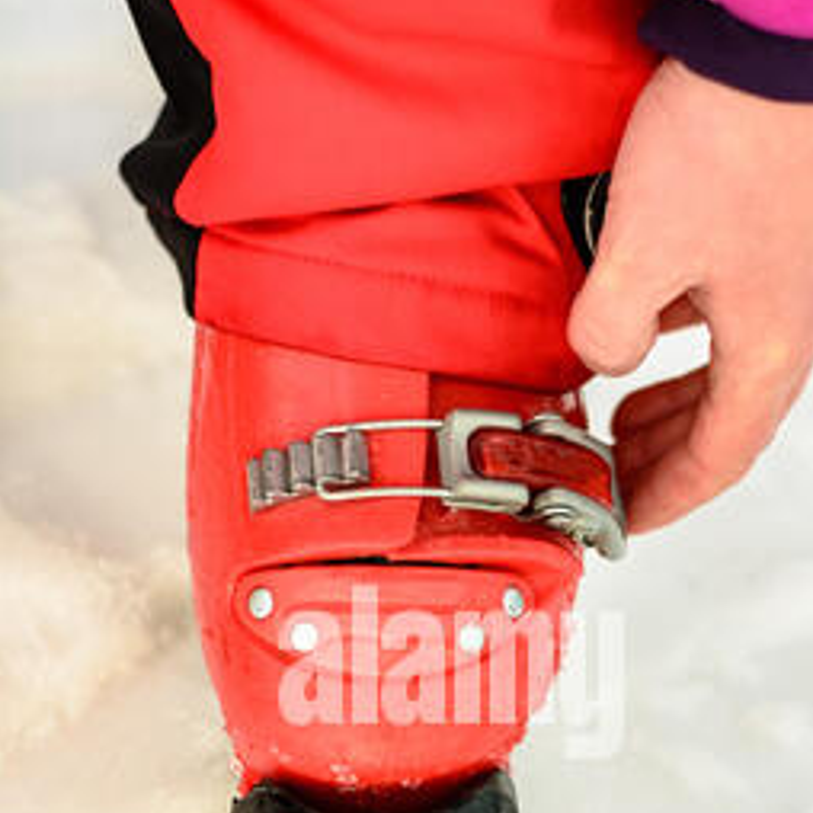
The metal buckle at column 456, row 468 is approximately 2.5 cm in width.
Seen from the camera, the ski boot at column 376, row 760 lies at a depth of 66.9 cm.
The length of the metal buckle at column 456, row 468 is about 10.6 cm.
A string stretched from the ski boot at column 376, row 760 to the metal buckle at column 456, row 468 would measure 9.5 cm.
